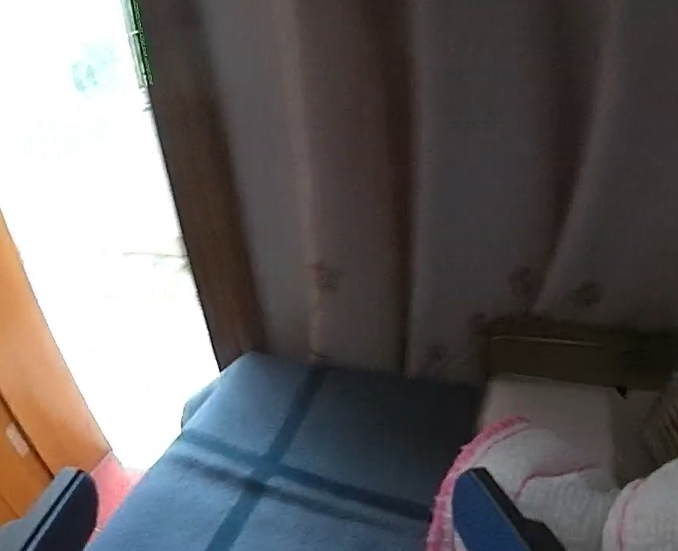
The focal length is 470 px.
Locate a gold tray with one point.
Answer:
(560,351)

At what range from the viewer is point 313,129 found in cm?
20.2

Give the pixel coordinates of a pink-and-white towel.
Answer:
[629,525]

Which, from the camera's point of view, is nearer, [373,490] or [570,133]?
[570,133]

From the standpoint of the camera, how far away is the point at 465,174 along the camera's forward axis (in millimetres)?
204

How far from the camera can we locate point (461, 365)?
0.27 metres

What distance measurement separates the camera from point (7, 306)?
0.85 meters

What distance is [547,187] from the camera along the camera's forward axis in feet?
0.66

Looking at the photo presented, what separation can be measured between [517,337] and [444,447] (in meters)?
0.07

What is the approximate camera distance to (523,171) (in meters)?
0.20

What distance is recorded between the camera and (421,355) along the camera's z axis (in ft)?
0.91

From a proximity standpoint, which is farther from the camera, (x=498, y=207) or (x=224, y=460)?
(x=224, y=460)

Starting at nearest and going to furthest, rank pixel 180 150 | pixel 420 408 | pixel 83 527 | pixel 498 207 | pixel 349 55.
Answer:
pixel 83 527 → pixel 349 55 → pixel 498 207 → pixel 420 408 → pixel 180 150

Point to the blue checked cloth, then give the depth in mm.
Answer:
(249, 548), 185 mm

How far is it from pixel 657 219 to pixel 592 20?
96 millimetres

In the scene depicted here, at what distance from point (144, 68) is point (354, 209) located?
0.19 metres

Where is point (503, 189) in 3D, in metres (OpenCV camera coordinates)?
(0.078, -0.042, 0.206)

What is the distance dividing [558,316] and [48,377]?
3.712 feet

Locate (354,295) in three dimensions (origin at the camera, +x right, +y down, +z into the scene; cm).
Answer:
(0.9, 1.1, 25.9)

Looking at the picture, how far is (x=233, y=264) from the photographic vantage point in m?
0.34
